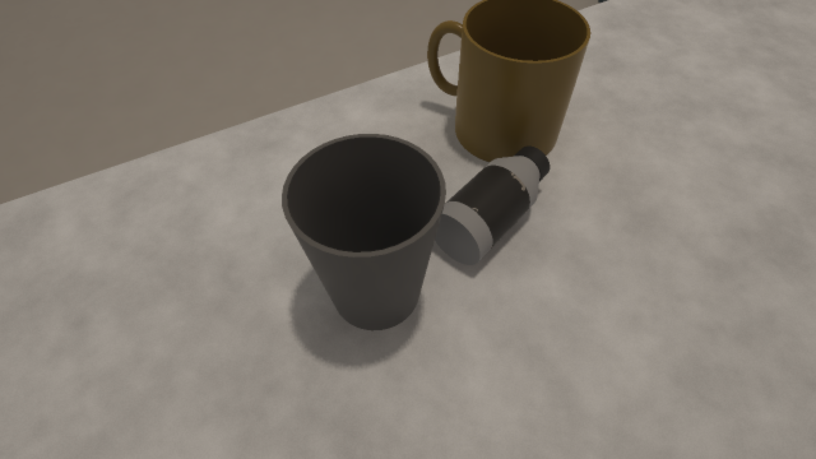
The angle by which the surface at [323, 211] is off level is 83 degrees.
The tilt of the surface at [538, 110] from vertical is 0 degrees.
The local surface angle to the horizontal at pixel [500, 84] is 90 degrees.
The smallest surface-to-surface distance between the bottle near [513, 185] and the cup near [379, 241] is 2.3 cm.
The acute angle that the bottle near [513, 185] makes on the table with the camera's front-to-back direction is 43 degrees.
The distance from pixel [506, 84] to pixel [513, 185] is 7.8 cm.
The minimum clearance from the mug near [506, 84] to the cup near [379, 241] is 11.6 cm.
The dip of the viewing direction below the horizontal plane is 53 degrees.
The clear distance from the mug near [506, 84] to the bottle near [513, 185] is 0.9 cm.
